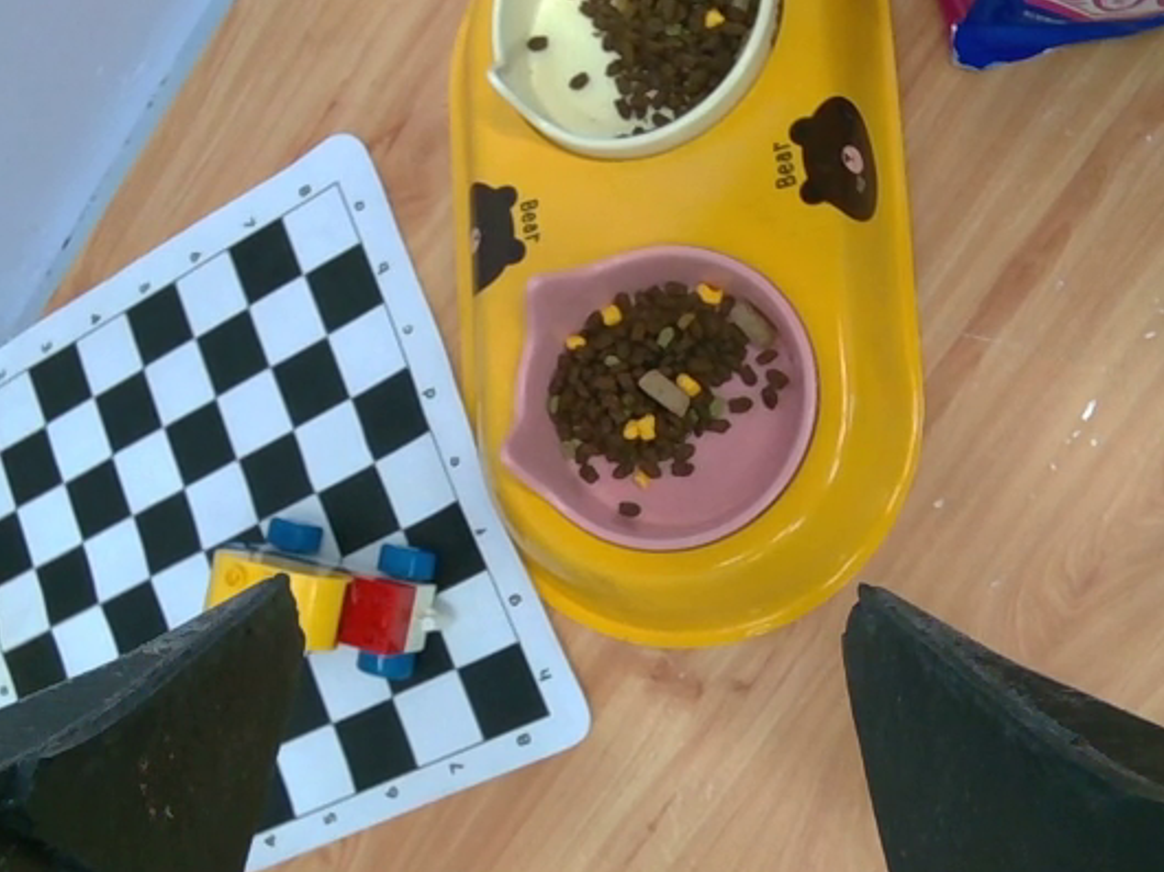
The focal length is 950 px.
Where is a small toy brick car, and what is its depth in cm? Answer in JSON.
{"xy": [365, 613], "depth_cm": 42.6}
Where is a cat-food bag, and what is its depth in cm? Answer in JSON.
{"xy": [1031, 5], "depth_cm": 35.9}
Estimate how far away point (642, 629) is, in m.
0.432
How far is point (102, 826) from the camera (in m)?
0.087
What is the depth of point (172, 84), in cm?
54.4
